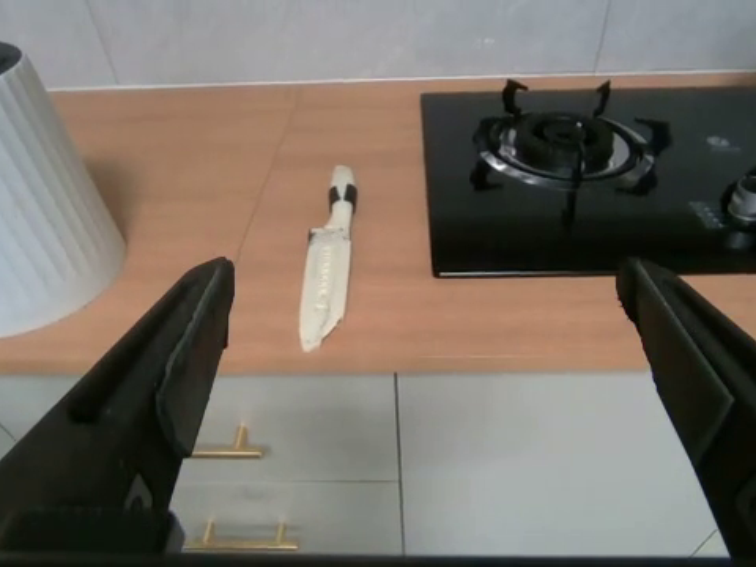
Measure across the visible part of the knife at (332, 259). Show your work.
True size ≈ 3.5 cm
Edges: (308, 257), (350, 262)
Size in the image = √((350 - 308)² + (262 - 257)²) = 42 px
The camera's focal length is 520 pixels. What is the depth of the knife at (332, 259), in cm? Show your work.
Distance = focal length · true size / size in the image = 520 · 3.5 / 42 = 43.3 cm
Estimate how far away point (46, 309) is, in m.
0.43
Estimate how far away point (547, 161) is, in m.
0.54
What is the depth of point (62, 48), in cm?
81.1
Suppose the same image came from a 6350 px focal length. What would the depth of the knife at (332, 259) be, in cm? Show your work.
Distance = focal length · true size / size in the image = 6350 · 3.5 / 42 = 529.2 cm
